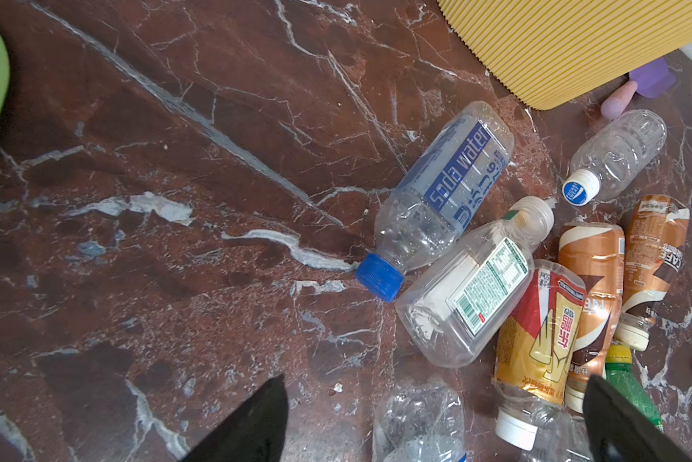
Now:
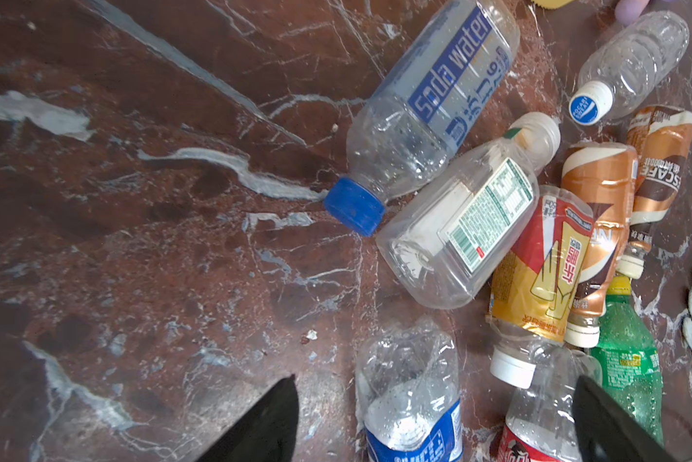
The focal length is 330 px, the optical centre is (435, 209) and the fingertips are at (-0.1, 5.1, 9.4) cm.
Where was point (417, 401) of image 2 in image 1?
[427, 451]
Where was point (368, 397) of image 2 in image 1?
[384, 448]
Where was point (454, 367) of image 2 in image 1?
[460, 423]
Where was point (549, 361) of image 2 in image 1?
[552, 425]
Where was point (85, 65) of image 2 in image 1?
[194, 171]
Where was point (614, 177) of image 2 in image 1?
[604, 252]
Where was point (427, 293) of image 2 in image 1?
[437, 353]
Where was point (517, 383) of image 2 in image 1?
[521, 444]
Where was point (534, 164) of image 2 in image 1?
[531, 240]
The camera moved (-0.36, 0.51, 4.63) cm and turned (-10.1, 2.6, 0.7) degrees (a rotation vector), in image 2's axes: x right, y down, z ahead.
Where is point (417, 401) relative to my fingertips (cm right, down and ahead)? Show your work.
In image 1: (427, 451)
Lens distortion: small, but non-square pixels can throw off triangulation
Estimated depth ≈ 17.9 cm
Right of the camera ≈ -1.0 cm
Down from the camera ≈ 9.7 cm
From the fingertips = (right, down, depth) − fingertips = (-1.0, 9.7, 17.9) − (-0.1, 5.1, 9.4) = (-0.9, 4.6, 8.5) cm
If I closed now, would that point be between the fingertips? no
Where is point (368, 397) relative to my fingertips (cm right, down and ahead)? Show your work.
In image 1: (384, 448)
Lens distortion: small, but non-square pixels can throw off triangulation
Estimated depth ≈ 18.9 cm
Right of the camera ≈ -3.8 cm
Down from the camera ≈ 10.1 cm
From the fingertips = (right, down, depth) − fingertips = (-3.8, 10.1, 18.9) − (-0.1, 5.1, 9.4) = (-3.7, 5.0, 9.5) cm
If I closed now, would that point be between the fingertips? no
